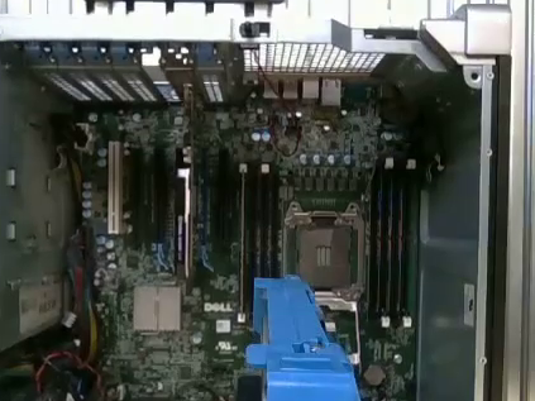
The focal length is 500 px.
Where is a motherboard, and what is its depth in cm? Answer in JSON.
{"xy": [208, 199], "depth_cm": 48.2}
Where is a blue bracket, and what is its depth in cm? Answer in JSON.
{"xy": [311, 387], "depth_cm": 11.3}
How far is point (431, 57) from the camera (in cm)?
34.2
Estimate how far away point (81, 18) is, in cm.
32.5
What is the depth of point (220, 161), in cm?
48.0
